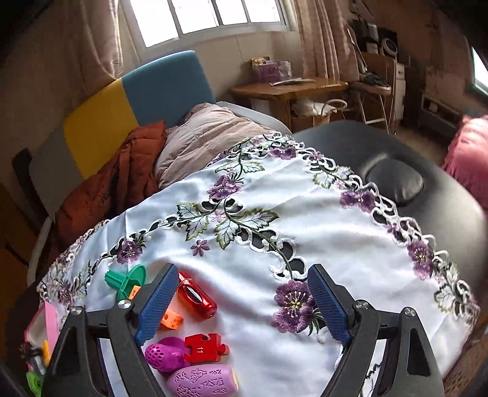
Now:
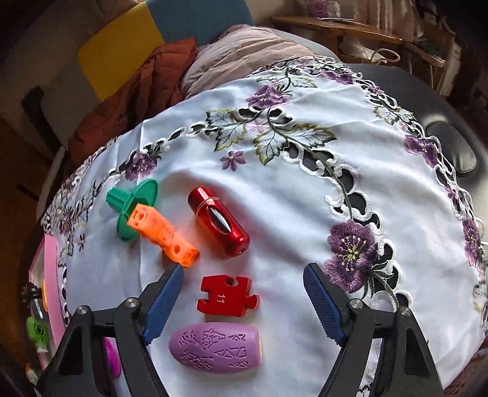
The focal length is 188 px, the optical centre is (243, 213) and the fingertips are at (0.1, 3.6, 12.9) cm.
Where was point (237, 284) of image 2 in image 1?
[210, 339]
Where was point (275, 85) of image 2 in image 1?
[230, 175]
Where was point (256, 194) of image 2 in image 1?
[218, 273]
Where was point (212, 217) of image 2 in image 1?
[188, 293]
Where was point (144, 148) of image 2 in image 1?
[130, 236]
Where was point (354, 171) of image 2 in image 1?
[292, 242]
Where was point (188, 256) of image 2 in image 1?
[175, 321]
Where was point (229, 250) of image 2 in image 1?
[203, 314]
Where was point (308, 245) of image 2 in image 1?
[260, 304]
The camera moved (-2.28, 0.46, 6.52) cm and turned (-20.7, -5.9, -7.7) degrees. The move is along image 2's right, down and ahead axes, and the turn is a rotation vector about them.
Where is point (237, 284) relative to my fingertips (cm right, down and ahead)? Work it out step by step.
Same point in image 1: (210, 339)
Lens distortion: too large to triangulate
Depth by eye ≈ 14.2 cm
Right of the camera ≈ -0.5 cm
Down from the camera ≈ 5.7 cm
Offset = (right, down, depth) - fingertips = (-0.5, 5.7, 14.2) - (0.1, 3.6, 12.9) = (-0.6, 2.1, 1.3) cm
Between the fingers? no
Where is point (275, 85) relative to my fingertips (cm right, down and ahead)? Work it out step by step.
Same point in image 1: (230, 175)
Lens distortion: too large to triangulate
Depth by eye ≈ 24.2 cm
Right of the camera ≈ 5.1 cm
Down from the camera ≈ -20.0 cm
Offset = (right, down, depth) - fingertips = (5.1, -20.0, 24.2) - (0.1, 3.6, 12.9) = (5.0, -23.6, 11.3) cm
Between the fingers? no
